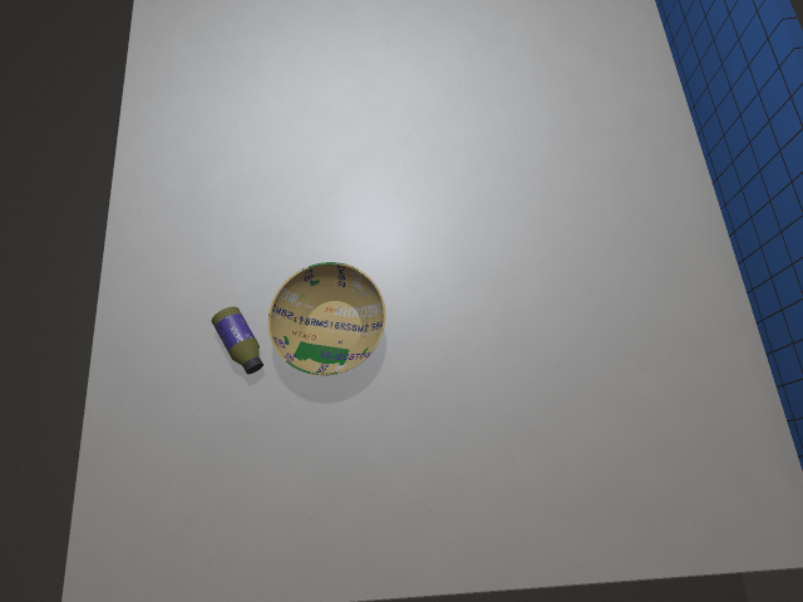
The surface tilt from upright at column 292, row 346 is 40 deg.
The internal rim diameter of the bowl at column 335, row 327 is 18.1 cm.
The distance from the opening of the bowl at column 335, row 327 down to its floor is 5.9 cm.
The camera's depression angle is 70 deg.
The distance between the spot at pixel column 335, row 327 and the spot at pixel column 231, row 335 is 16.8 cm.
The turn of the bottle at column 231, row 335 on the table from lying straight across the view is 57 deg.
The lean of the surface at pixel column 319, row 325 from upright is 90 deg.
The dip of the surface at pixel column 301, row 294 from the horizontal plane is 50 deg.
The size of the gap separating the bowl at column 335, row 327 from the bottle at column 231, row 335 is 3.8 cm.
